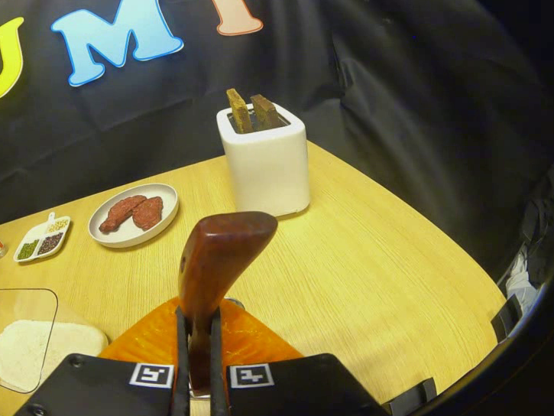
- Give the depth of point <70, 342> relative to the camera. (in cm) Roughly is fine. Digits only.
= 19
- Estimate how far from the lens point <328, 352> is. (in cm) Roughly is fine. Digits only.
= 22
- Tell me the distance between point <70, 342> and point <246, 184>. (in cm) Roughly is fine. Digits only.
= 36
- What's the camera depth reading for point <92, 29>? (in cm) Roughly is fine. Digits only.
= 37
- How far off is point <92, 29> from point <140, 73>? (in cm) Roughly is fine. Digits only.
= 25
- Which of point <140, 73> or point <246, 184> is the shorter distance from the camera?
= point <246, 184>
- Let me know the depth of point <291, 359>. (in cm) Roughly is fine. Digits only.
= 7
- What's the z-distance of point <376, 138> from the camera? (in cm) Roughly is fine. Digits only.
= 77
